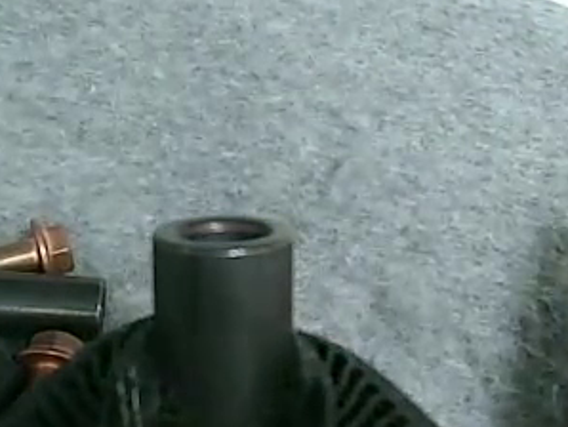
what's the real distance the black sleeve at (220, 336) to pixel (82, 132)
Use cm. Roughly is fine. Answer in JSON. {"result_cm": 20}
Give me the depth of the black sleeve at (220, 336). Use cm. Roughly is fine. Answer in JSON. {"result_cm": 11}
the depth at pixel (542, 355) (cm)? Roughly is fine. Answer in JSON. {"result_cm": 26}
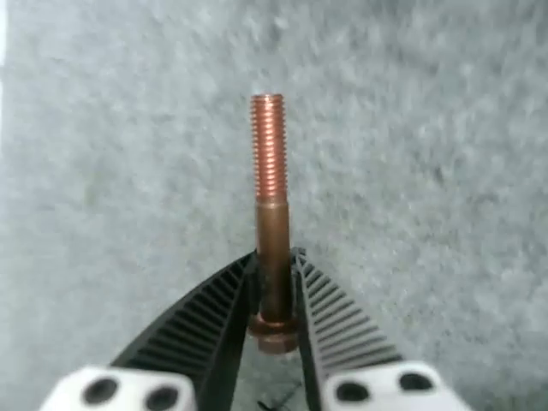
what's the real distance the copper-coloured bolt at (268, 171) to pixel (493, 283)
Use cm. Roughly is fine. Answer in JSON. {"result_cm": 11}
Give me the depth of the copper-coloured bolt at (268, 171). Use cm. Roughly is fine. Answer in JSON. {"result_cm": 12}
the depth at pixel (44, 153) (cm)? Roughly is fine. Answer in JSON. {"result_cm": 34}
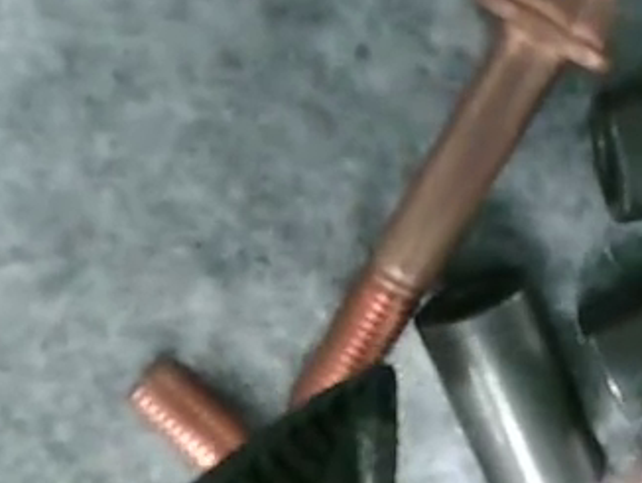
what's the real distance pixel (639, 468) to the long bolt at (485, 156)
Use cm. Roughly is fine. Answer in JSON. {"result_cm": 5}
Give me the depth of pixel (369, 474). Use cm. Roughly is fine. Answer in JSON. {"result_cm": 11}
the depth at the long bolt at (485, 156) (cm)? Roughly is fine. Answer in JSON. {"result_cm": 10}
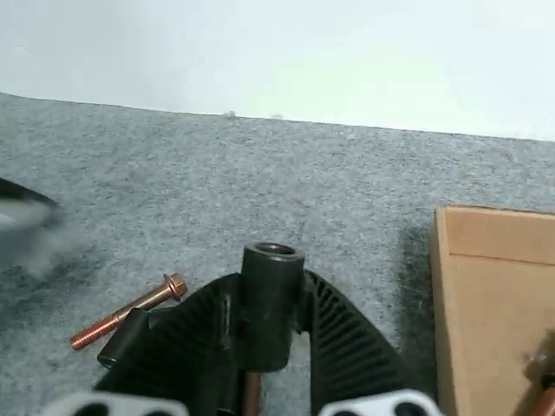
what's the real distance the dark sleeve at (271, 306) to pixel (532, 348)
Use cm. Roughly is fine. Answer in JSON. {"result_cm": 18}
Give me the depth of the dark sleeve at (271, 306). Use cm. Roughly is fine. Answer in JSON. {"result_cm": 11}
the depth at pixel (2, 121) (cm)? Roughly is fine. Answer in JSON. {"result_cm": 51}
